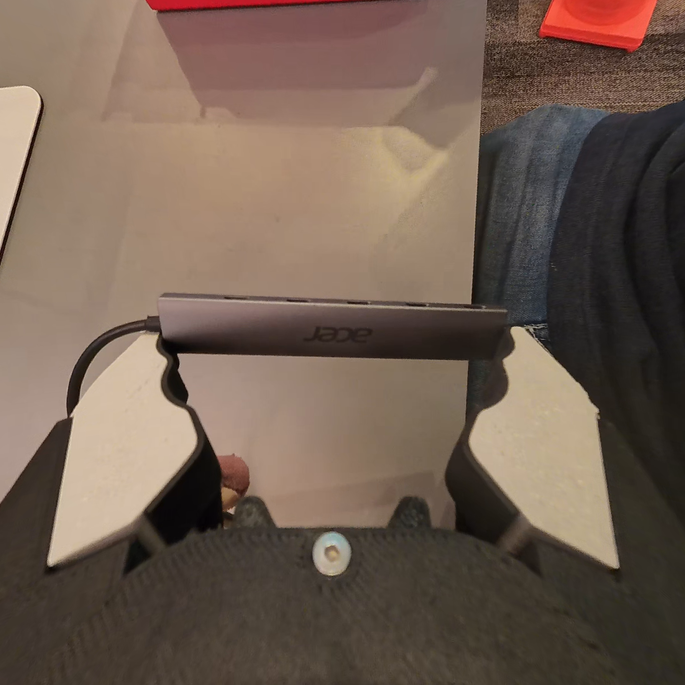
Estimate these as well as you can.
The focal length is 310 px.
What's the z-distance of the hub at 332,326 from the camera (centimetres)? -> Roughly 11.1 centimetres.
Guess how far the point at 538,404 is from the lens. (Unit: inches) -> 3.3 inches, roughly.
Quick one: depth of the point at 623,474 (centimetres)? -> Somewhere near 6.6 centimetres.
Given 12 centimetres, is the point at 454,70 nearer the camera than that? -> no
